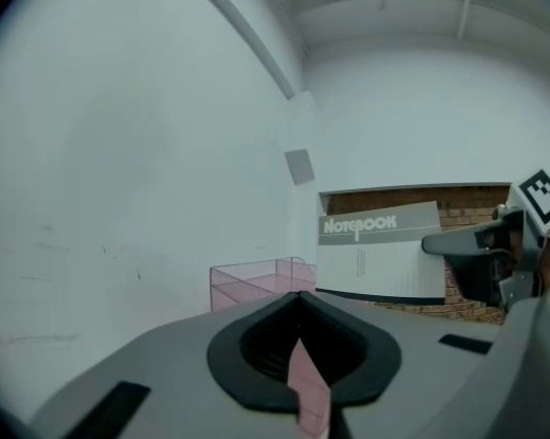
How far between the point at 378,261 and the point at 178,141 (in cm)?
53.7

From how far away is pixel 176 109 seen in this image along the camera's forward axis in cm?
37.1

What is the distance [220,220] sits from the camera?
0.519 metres

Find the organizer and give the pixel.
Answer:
(253, 279)

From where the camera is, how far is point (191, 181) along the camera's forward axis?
43.1 cm

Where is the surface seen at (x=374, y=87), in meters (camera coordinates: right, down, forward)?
(0.681, -0.973, 0.815)

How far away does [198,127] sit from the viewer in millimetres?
440

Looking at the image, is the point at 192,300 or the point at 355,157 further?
the point at 355,157

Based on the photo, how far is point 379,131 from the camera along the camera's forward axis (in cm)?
79.3

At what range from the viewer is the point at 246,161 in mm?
631

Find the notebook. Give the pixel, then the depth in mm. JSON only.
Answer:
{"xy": [379, 252], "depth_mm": 201}

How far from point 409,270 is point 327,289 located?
5.21 inches

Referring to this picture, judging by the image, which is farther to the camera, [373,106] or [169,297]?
[373,106]

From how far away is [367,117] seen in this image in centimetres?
83.7

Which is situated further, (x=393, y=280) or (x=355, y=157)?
(x=355, y=157)

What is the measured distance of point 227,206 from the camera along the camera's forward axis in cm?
54.3

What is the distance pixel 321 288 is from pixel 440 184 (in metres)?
0.987

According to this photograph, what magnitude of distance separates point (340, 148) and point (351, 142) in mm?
81

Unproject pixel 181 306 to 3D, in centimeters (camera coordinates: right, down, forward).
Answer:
(-25.3, 22.7, 37.3)
